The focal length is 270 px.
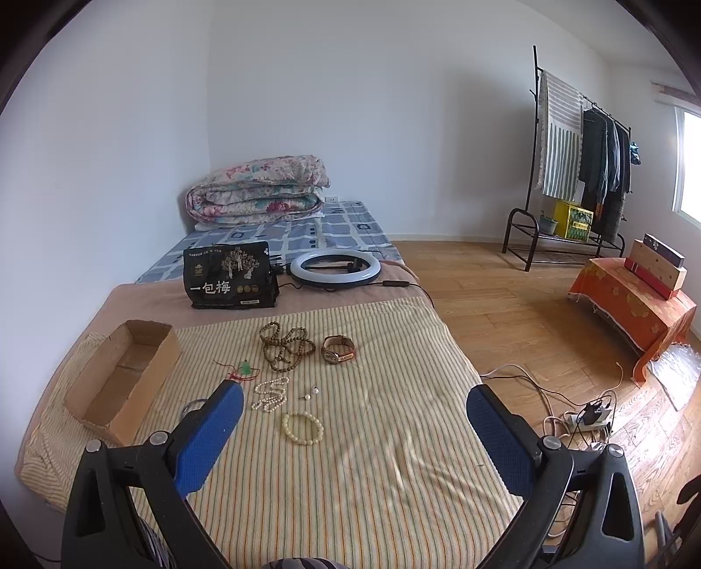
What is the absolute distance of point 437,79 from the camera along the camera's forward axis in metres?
1.286

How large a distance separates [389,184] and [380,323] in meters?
1.447

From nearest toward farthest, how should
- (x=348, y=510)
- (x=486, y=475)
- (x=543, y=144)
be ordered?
(x=348, y=510), (x=486, y=475), (x=543, y=144)

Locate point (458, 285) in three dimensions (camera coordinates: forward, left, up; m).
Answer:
(1.385, -0.574, 0.099)

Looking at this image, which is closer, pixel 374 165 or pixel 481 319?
pixel 481 319

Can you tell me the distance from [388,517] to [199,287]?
1.994ft

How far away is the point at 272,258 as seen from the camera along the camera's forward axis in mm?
884

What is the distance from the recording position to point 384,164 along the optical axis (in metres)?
1.619

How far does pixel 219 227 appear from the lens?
123.0 centimetres

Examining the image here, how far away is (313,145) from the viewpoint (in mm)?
1498

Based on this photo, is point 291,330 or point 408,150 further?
point 408,150

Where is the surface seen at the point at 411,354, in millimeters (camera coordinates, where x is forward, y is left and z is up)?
(475, -107, -92)

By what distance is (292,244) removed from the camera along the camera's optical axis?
1.008 meters

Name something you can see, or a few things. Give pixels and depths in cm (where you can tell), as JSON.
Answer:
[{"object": "ring light", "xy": [335, 267]}, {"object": "empty open cardboard box", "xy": [125, 376], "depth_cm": 38.0}, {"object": "white pearl strand", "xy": [270, 393]}, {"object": "cream bead bracelet", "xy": [302, 427]}, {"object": "watch", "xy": [337, 349], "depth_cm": 49.0}]

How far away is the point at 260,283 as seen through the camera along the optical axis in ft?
1.908

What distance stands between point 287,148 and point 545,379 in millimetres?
1838

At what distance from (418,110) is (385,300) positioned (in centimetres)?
154.7

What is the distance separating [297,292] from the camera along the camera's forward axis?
0.669 m
